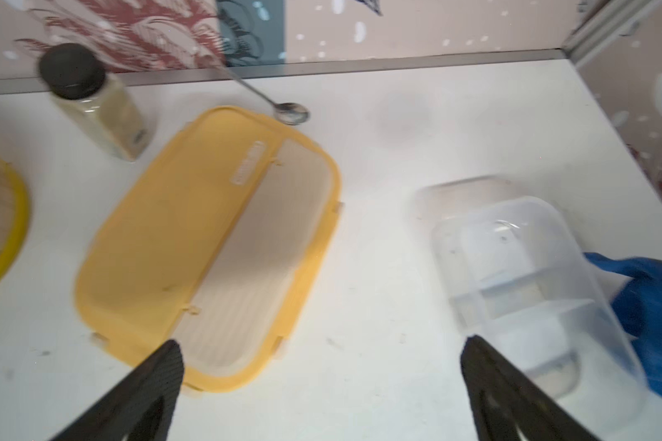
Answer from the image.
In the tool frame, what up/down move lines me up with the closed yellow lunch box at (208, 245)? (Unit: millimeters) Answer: Down 37 millimeters.
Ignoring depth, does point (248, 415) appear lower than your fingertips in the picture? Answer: Yes.
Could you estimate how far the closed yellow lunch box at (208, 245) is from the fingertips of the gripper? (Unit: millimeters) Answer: 137 millimeters.
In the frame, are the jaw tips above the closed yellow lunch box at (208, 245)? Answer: No.
